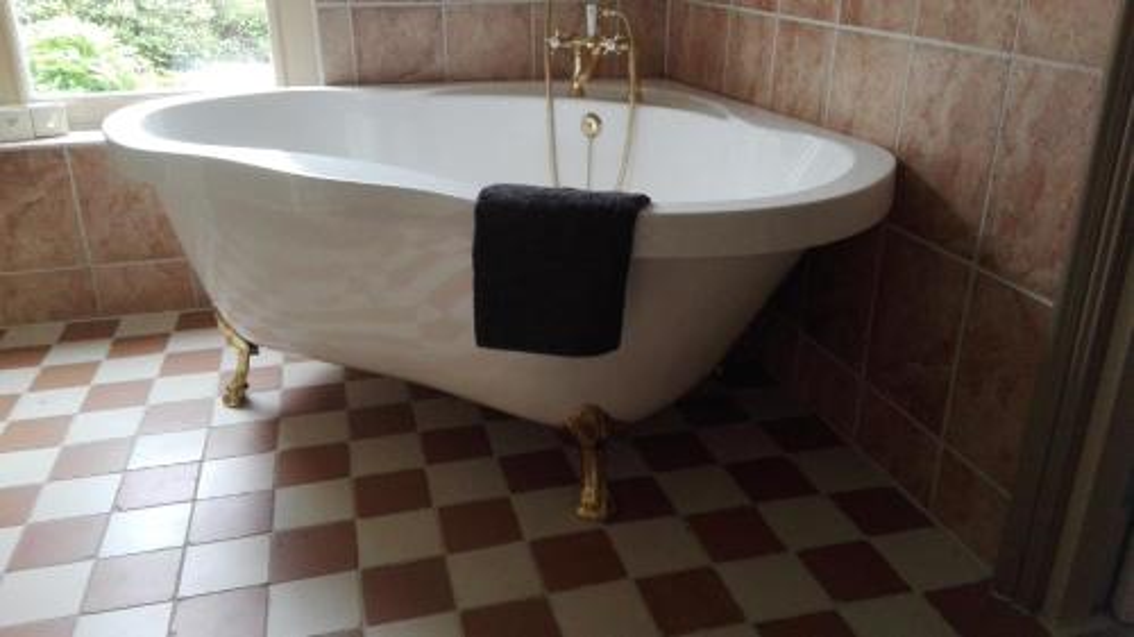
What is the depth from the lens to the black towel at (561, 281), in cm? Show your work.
Edge pixels: (476, 203), (650, 203)
Physical size parallel to the image plane ~ 24.8 cm
Apparent size = 650 - 476 = 174 px
Focal length ~ 890 px
Distance = focal length * physical size / apparent size = 890 * 24.8 / 174 = 126.9 cm
